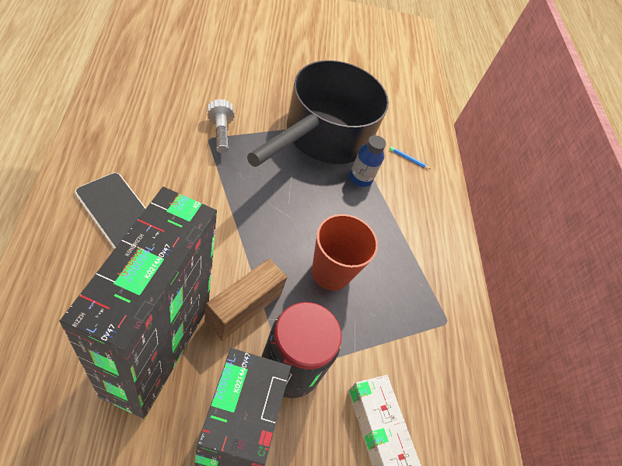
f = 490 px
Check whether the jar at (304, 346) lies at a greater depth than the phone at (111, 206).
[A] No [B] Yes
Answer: [A]
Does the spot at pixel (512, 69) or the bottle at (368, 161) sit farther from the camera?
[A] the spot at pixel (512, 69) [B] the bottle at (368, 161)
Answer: [A]
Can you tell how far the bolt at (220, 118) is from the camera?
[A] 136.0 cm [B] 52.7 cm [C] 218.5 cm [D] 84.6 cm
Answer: [D]
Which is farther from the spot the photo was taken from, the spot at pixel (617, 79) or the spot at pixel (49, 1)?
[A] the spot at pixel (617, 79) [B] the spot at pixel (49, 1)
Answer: [A]
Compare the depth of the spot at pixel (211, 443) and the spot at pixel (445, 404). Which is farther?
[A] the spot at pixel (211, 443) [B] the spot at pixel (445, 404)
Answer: [B]
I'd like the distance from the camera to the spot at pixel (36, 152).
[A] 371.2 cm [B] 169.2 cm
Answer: [B]
